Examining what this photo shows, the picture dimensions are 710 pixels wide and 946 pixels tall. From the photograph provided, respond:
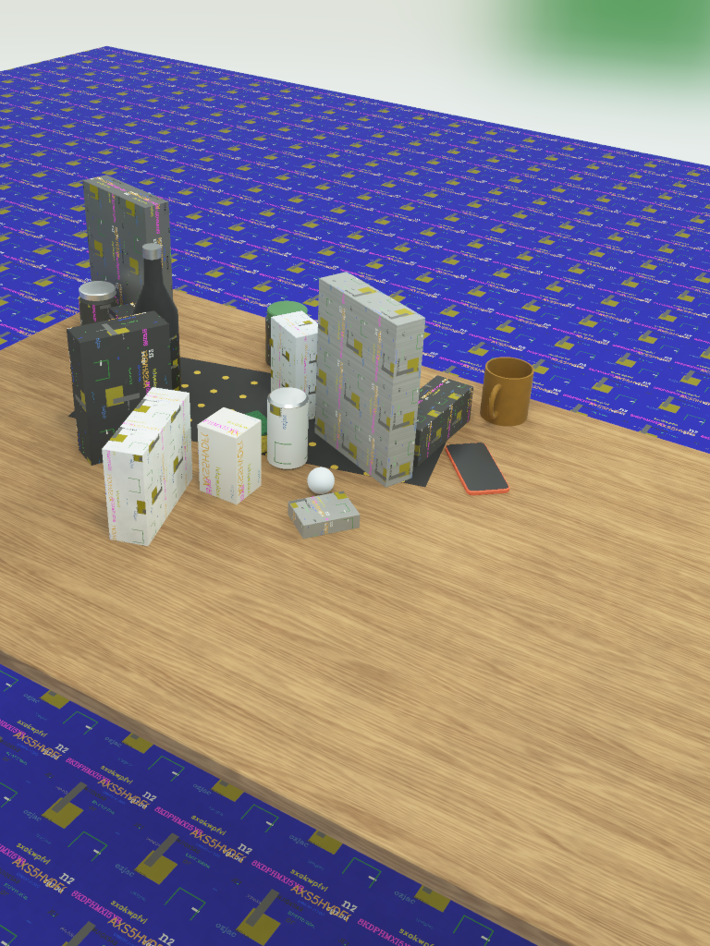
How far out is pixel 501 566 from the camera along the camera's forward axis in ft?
5.436

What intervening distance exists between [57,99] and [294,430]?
533.4 centimetres

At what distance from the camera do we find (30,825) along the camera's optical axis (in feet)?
7.024

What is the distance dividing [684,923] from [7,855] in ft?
4.472

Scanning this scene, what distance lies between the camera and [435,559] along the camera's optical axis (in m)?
1.665

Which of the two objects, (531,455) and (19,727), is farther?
(19,727)

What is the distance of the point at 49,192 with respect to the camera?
201.90 inches

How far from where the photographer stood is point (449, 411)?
192.2cm

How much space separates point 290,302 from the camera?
2.140 metres

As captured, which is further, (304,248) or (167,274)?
(304,248)

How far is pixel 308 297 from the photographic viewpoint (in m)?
4.266

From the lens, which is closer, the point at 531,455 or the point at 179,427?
the point at 179,427

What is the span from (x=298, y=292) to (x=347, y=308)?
2587 mm

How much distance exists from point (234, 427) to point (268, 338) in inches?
17.38

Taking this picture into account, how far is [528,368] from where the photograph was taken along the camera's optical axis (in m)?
2.012

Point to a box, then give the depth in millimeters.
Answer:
(294, 355), 1915 millimeters

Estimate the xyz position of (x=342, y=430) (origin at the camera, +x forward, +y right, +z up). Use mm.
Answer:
(1879, -21, 70)

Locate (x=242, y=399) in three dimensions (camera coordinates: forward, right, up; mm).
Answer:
(2047, -203, 133)
